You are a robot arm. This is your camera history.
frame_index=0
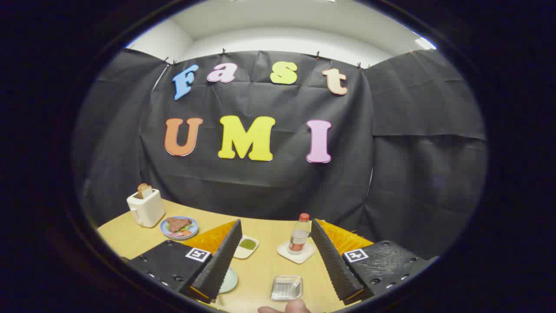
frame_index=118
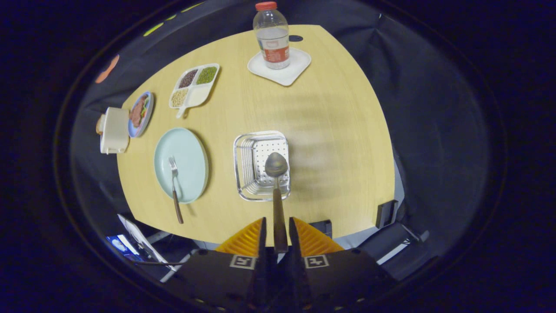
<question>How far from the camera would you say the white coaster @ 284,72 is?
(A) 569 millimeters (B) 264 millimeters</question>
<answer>B</answer>
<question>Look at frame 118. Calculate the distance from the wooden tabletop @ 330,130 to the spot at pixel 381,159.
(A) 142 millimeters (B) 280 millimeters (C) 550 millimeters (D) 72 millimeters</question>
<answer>A</answer>
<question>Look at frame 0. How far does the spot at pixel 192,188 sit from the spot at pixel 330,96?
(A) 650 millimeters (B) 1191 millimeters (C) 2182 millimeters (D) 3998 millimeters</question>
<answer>B</answer>
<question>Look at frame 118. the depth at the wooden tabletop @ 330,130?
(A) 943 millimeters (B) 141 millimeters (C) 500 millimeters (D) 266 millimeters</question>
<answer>D</answer>
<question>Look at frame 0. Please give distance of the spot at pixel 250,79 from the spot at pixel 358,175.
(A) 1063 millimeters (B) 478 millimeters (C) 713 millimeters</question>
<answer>A</answer>
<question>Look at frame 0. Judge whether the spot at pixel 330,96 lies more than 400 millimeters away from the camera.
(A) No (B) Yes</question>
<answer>B</answer>
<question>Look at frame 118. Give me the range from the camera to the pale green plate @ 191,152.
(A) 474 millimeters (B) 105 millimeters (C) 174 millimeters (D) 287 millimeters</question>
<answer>D</answer>
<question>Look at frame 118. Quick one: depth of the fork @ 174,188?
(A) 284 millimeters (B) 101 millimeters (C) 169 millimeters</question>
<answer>A</answer>
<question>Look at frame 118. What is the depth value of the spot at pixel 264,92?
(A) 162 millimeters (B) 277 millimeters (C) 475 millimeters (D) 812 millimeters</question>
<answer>B</answer>
